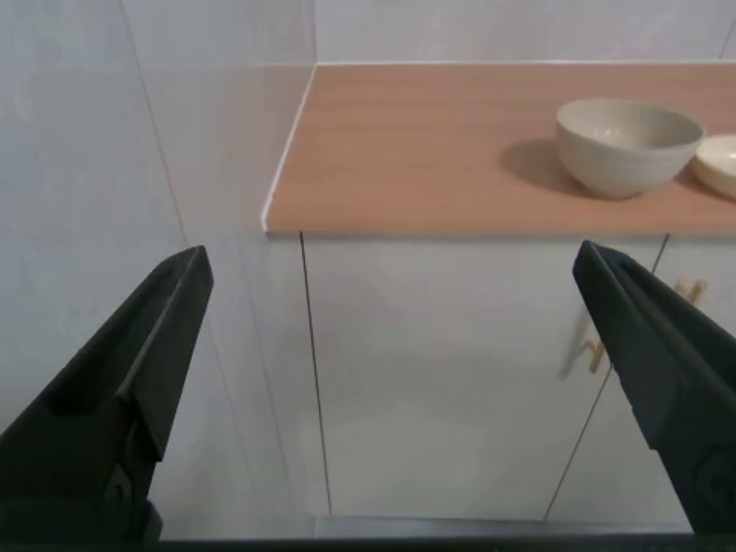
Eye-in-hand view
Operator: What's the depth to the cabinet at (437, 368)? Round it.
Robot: Somewhere near 66 cm.
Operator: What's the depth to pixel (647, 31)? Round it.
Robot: Somewhere near 93 cm.
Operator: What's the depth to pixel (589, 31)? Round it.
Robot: Somewhere near 93 cm.
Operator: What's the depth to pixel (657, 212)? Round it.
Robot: Somewhere near 52 cm.
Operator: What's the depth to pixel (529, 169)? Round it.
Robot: Somewhere near 60 cm.
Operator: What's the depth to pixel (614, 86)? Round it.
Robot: Somewhere near 90 cm.
